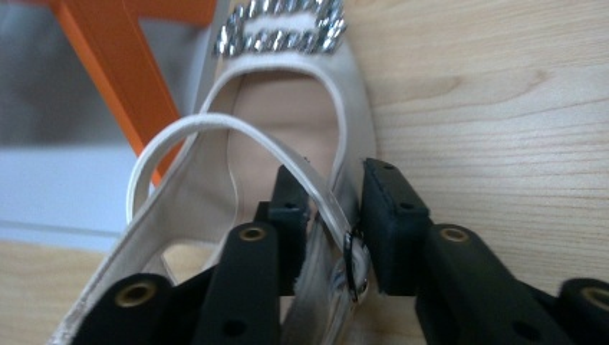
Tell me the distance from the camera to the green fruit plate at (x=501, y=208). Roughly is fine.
I don't see any green fruit plate in this image.
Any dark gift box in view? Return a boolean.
False
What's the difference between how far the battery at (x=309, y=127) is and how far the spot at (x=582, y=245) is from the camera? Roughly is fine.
This photo doesn't show any battery.
